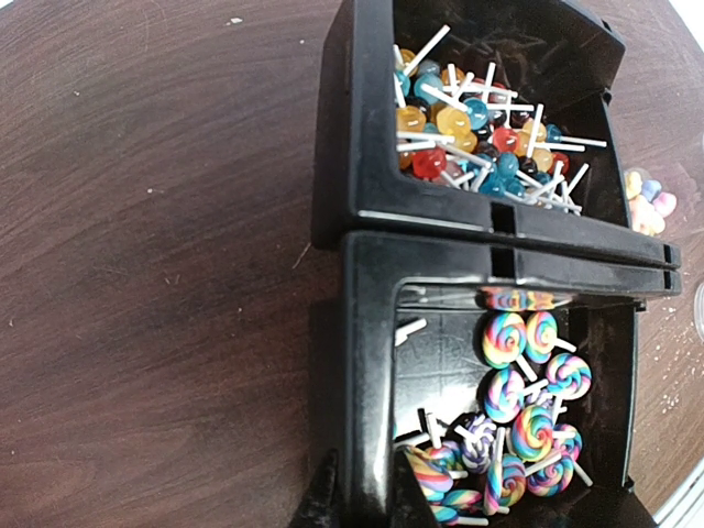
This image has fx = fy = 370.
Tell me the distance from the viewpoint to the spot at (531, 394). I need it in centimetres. I'd say 16.4 cm.
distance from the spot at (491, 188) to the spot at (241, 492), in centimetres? About 20.7 cm, straight-line.
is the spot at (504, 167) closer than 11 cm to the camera nope
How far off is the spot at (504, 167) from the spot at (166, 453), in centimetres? About 23.5 cm apart.
